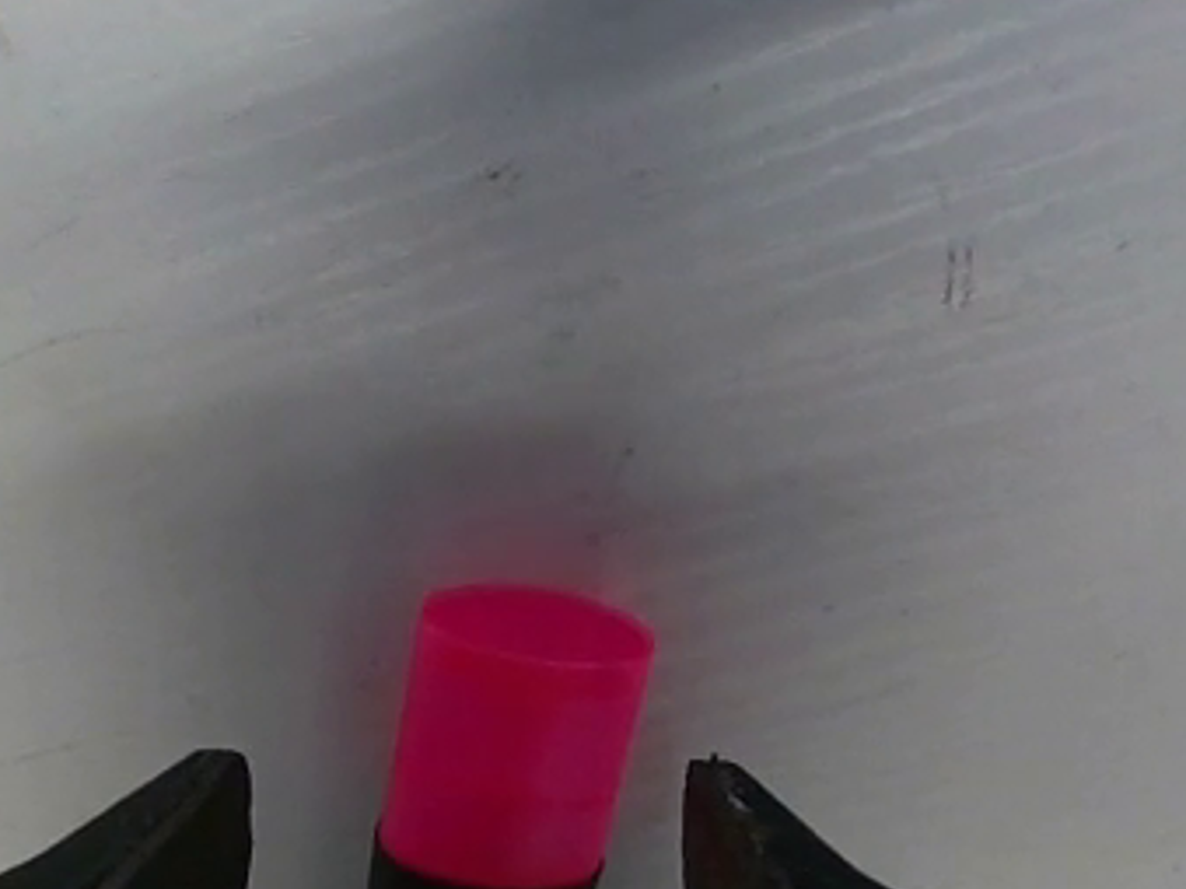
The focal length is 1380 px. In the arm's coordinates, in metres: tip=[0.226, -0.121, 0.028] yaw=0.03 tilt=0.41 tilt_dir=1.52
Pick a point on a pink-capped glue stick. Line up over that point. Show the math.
Pink-capped glue stick: at (523, 698)
Spot straight below the gripper: (459, 769)
Error right in the picture ≈ 0.006 m
Error up in the picture ≈ 0.009 m
Picture right, in the arm's axes = (cos(yaw), sin(yaw)) = (cos(0.03), sin(0.03)) = (1.000, 0.030)
Picture up, in the arm's axes = (-sin(yaw), cos(yaw)) = (-0.030, 1.000)
Move = error right × picture right + error up × picture up = 0.006 × (1.000, 0.030) + 0.009 × (-0.030, 1.000) = (0.006, 0.009) m
New position = tip + move = (0.226, -0.121) + (0.006, 0.009) = (0.232, -0.112) m
Length of the move = √(0.006² + 0.009²) = 0.011 m
Lined up before the move (within 0.02 m)? 0.011 < 0.02, so yes
